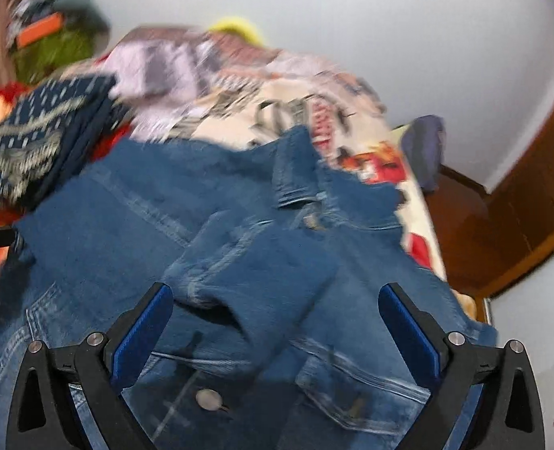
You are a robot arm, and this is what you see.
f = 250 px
Camera distance of the point at (280, 82)? [centimeters] Just the number.
45
need distance the point at (465, 86) to the point at (320, 42)
[centimeters] Just the number.
91
the depth at the point at (98, 129)? [centimeters] Just the number.
25
Looking at this photo, is the point at (425, 137) farther from the camera than the point at (259, 19)?
Yes.
Let me know whether the point at (320, 42) is farther from the camera than 46 cm.
Yes.
